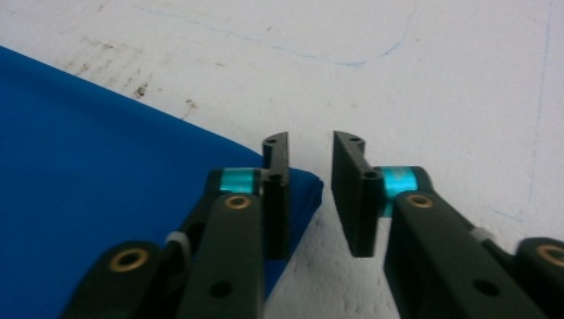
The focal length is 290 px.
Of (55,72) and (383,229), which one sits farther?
(55,72)

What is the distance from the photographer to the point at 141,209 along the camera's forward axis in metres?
0.107

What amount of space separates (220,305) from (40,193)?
0.426ft

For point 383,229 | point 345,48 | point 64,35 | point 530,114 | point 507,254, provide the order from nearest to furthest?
point 507,254 < point 383,229 < point 530,114 < point 345,48 < point 64,35

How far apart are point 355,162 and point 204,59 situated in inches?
4.83

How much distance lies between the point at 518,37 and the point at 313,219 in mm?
155

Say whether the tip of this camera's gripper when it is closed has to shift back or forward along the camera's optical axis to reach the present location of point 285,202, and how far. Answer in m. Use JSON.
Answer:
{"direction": "back", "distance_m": 0.037}

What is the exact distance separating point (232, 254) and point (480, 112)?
13.8 cm

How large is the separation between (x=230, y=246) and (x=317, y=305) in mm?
62

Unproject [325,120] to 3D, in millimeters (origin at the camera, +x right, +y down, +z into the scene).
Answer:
(21, -19, 140)

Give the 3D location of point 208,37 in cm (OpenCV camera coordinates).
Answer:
(-4.5, -7.4, 17.6)

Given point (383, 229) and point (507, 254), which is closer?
point (507, 254)

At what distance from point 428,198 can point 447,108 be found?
8.8 centimetres

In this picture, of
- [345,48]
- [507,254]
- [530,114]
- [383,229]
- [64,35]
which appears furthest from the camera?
[64,35]

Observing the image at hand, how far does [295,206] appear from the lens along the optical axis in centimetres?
9.9

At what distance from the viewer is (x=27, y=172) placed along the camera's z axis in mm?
134

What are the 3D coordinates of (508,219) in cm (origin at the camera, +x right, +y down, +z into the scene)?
(8.8, 2.4, 11.1)

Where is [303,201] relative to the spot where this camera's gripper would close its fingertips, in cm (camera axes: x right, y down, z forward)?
(-0.1, 0.8, -1.3)

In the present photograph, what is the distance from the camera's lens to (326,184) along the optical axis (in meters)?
0.114

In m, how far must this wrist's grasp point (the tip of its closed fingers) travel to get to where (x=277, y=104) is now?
0.050

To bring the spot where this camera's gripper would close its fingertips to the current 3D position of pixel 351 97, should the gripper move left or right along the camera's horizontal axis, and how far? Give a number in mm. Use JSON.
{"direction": "right", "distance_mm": 27}

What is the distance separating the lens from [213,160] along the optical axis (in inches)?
4.55

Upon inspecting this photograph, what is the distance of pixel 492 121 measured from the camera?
0.437ft

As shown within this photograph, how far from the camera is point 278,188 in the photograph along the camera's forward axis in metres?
0.075

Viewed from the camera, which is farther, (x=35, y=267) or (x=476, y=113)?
(x=476, y=113)

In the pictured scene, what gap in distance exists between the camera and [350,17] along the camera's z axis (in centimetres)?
17.6

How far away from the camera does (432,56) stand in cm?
15.6
